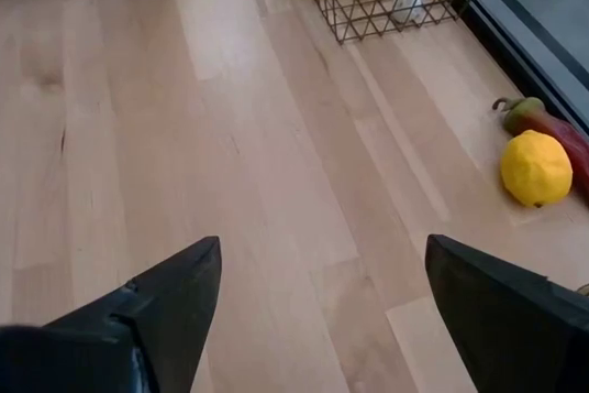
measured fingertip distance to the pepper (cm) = 33.0
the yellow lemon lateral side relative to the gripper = right
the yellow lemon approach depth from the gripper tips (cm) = 18.8
